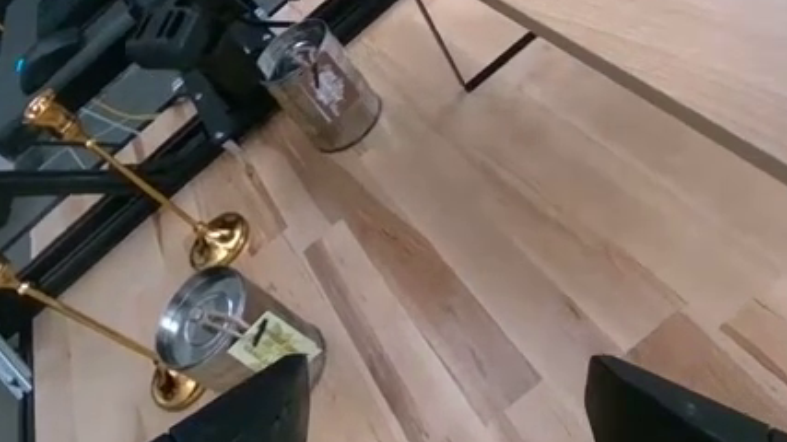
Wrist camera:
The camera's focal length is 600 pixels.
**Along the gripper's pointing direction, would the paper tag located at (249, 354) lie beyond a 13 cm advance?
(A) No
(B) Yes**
B

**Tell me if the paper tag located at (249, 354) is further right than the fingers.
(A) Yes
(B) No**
B

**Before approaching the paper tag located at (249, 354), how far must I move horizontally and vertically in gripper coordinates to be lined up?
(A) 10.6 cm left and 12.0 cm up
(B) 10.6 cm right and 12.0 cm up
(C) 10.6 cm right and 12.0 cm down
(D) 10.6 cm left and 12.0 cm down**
D

